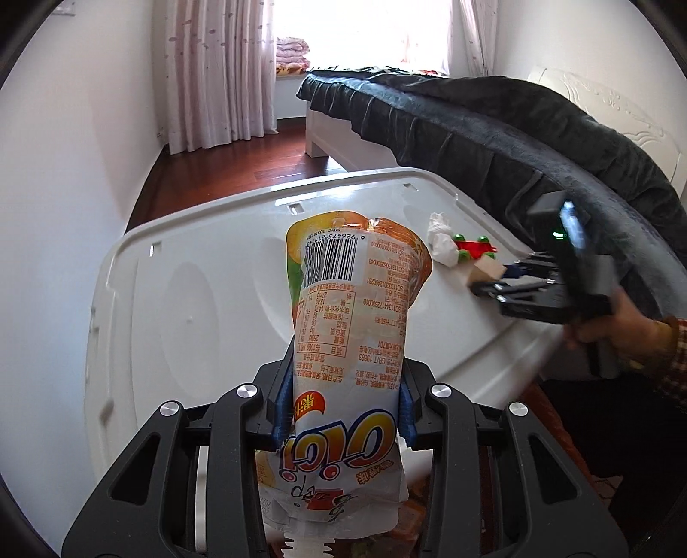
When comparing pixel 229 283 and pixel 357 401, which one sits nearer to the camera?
pixel 357 401

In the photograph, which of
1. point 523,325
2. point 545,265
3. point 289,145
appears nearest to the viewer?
point 545,265

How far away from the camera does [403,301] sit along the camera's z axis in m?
0.092

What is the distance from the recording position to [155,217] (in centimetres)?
97.3

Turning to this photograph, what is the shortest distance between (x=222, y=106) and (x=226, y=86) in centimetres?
14.8

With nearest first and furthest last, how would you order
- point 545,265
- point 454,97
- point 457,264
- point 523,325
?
1. point 545,265
2. point 523,325
3. point 457,264
4. point 454,97

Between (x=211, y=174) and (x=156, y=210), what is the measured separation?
38.7 cm

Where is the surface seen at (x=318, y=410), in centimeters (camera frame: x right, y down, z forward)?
(-0.9, 4.1, 7.6)

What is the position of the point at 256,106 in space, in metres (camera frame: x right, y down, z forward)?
(-0.619, -1.204, 1.474)

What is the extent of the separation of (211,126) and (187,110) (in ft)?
0.751

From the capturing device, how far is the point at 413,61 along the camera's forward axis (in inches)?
82.11

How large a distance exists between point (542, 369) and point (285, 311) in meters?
0.305

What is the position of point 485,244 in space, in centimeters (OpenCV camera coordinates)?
(20.1, -5.1, 34.3)

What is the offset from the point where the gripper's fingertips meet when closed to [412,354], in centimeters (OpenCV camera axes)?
(6.4, 3.7, 11.2)

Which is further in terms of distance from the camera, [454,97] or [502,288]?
[454,97]

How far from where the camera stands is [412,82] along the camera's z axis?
58.6 cm

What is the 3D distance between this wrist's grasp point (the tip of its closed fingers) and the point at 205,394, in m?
0.154

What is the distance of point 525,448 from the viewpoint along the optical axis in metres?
0.046

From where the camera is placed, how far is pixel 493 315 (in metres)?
0.281

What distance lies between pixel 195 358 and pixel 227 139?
1.827m

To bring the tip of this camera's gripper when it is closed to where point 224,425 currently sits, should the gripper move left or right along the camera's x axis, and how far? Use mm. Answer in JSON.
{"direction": "left", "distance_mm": 33}

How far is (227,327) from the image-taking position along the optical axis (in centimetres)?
24.5

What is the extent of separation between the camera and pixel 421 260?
0.354 ft

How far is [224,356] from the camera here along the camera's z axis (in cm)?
22.3

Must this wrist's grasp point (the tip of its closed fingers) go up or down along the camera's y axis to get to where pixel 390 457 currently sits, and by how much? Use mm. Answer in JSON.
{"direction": "down", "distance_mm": 28}

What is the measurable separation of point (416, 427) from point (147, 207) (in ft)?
4.718

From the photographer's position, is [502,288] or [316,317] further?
[502,288]
